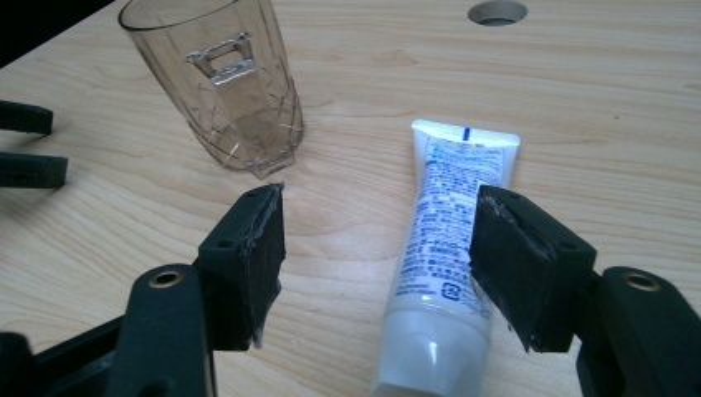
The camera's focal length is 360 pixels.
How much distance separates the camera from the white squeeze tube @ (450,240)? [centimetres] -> 13.9 centimetres
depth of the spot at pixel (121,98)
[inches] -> 13.2 inches
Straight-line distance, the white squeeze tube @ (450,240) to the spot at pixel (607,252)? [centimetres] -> 8.3 centimetres
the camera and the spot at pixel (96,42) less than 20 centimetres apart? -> no
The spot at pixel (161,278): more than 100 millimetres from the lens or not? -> no
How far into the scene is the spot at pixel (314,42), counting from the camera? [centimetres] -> 33.9 centimetres
